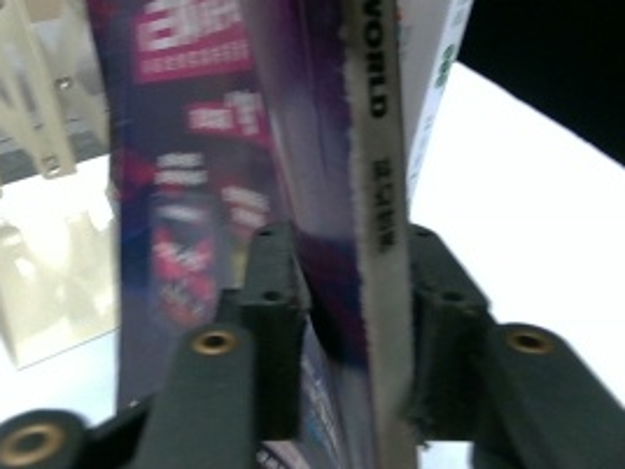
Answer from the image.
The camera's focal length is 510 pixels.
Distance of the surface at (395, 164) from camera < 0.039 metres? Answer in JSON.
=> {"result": false}
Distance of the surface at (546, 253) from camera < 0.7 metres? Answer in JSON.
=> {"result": true}
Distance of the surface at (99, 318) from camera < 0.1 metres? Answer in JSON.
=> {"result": false}
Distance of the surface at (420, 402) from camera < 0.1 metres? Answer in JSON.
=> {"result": true}
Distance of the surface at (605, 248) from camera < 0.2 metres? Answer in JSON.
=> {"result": false}
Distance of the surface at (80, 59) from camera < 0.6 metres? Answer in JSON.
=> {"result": true}
